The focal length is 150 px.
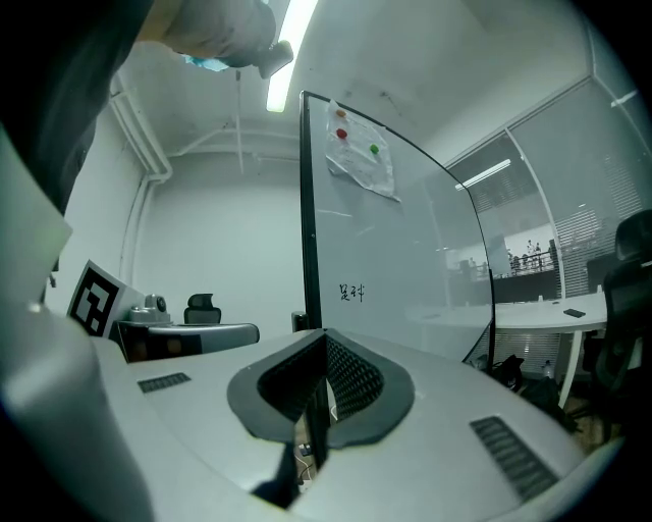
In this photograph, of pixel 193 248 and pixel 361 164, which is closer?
pixel 361 164

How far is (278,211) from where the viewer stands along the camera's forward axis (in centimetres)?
232.3

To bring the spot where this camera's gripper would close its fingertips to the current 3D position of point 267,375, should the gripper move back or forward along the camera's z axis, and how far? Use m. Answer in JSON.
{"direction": "back", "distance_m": 0.051}

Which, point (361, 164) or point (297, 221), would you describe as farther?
point (297, 221)

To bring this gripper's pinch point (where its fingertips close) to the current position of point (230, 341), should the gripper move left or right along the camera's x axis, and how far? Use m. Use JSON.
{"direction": "left", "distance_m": 0.081}

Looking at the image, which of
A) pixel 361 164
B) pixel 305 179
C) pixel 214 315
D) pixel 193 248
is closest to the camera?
pixel 305 179

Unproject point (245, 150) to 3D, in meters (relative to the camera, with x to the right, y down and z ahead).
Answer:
(-1.381, -1.806, 2.118)

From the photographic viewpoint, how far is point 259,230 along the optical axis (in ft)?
7.038

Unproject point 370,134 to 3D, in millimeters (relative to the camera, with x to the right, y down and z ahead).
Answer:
(129, -365, 377)

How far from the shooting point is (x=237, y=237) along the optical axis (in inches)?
78.98

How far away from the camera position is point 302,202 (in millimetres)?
245

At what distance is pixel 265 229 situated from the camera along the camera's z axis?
7.153 feet

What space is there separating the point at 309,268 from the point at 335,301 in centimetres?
6.4

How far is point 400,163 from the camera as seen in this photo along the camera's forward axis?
41.1 cm

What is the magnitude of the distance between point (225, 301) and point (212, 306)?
0.448m

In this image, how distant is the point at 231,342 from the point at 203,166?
315.9cm

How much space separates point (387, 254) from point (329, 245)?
5.12 inches

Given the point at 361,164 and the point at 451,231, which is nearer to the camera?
the point at 361,164

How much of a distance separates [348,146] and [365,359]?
40.3 cm

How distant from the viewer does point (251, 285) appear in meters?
1.933

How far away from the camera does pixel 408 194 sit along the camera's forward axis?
0.384m

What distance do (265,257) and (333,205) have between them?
203.3 centimetres

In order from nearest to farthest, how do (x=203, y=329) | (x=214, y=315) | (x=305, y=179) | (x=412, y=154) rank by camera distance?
(x=203, y=329) → (x=305, y=179) → (x=412, y=154) → (x=214, y=315)

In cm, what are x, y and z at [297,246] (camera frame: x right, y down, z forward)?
(-43.9, -16.9, 231.1)

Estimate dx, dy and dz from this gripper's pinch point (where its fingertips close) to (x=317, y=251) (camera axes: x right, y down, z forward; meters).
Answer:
(-0.007, -0.062, 0.125)

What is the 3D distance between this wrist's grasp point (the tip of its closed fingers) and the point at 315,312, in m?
0.108

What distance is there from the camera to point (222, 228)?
1.947 metres
